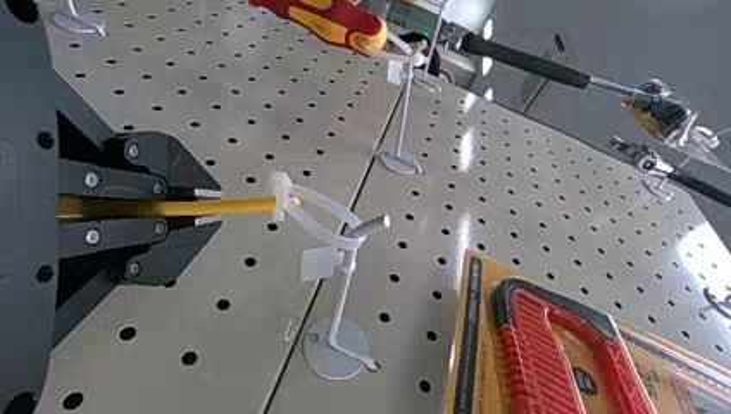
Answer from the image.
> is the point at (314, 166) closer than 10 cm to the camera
No
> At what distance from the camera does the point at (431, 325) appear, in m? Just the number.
0.219
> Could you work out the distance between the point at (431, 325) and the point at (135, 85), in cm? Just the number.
27.0
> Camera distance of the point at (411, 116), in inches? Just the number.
15.1
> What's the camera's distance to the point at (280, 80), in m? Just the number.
0.348
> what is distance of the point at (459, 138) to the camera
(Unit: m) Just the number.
0.384
